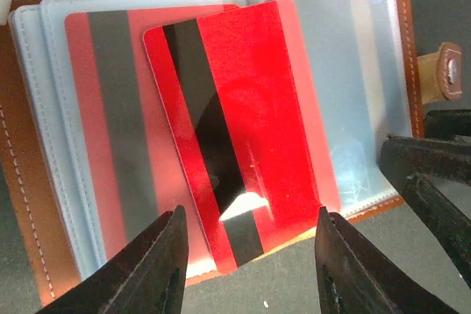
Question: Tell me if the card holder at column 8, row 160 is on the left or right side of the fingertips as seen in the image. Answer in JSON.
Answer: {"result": "left"}

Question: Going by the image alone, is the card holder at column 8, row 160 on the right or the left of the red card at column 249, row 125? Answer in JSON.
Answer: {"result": "left"}

